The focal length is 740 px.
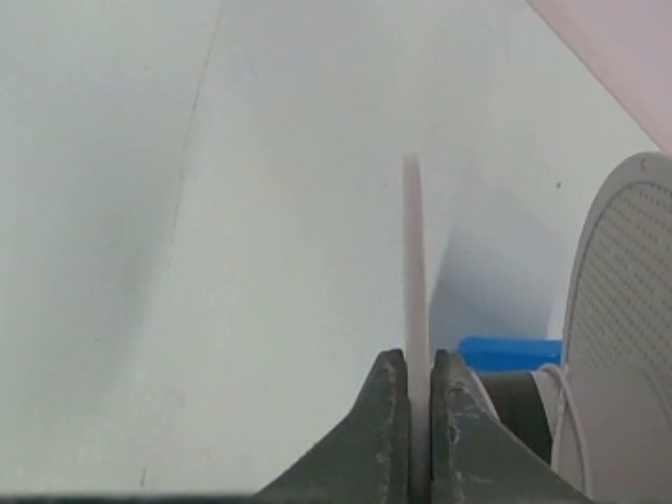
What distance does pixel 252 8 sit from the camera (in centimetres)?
46.7

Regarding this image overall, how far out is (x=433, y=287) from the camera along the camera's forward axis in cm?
57.0

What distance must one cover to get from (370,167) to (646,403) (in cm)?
35.6

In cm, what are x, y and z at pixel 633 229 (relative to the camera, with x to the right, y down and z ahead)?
(8.6, -0.7, 20.4)

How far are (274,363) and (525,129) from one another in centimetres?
33.4

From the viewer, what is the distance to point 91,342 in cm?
39.6

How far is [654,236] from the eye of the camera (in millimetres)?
192

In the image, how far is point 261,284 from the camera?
0.466m

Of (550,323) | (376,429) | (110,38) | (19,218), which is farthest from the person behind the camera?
(550,323)

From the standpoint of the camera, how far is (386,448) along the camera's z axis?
9.5 cm

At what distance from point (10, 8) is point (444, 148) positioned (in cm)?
31.9

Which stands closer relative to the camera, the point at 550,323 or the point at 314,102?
the point at 314,102

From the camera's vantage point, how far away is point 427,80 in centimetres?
57.1

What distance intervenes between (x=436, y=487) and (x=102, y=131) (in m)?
0.358

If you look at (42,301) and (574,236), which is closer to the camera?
(42,301)

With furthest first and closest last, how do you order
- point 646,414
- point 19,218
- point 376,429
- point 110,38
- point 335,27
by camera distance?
point 335,27 → point 110,38 → point 19,218 → point 646,414 → point 376,429

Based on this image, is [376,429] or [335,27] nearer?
[376,429]

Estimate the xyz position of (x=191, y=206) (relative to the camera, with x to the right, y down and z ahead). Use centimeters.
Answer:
(-8.1, -2.5, 43.6)

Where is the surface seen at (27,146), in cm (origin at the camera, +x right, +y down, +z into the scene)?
(-14.7, -5.0, 37.9)

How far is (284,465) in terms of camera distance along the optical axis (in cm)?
47.5

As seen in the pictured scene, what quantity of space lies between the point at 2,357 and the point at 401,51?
340 millimetres

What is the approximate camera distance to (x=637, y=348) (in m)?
0.201

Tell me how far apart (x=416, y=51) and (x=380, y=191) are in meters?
0.116
